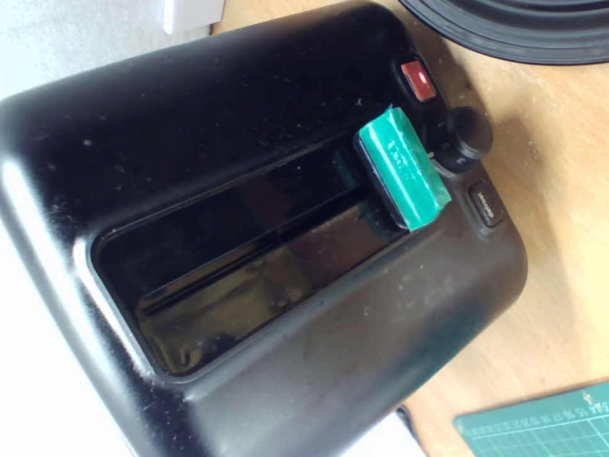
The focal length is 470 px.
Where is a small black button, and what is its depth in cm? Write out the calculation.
Location: (484, 197)
Edge pixels: (476, 182), (498, 223)
Size in the image = √((498 − 476)² + (223 − 182)²) = 47 px
True size ≈ 2.8 cm
Distance = focal length × true size / size in the image = 470 × 2.8 / 47 = 28.0 cm
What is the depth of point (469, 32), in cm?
27.2
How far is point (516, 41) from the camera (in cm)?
25.5
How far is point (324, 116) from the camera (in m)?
0.24
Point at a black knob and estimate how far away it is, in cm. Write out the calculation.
Location: (464, 137)
Edge pixels: (442, 123), (483, 157)
Size in the image = √((483 − 442)² + (157 − 123)²) = 53 px
True size ≈ 3.0 cm
Distance = focal length × true size / size in the image = 470 × 3.0 / 53 = 26.6 cm
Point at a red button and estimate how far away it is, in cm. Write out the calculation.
Location: (413, 70)
Edge pixels: (409, 62), (429, 99)
Size in the image = √((429 − 409)² + (99 − 62)²) = 42 px
True size ≈ 2.6 cm
Distance = focal length × true size / size in the image = 470 × 2.6 / 42 = 29.1 cm
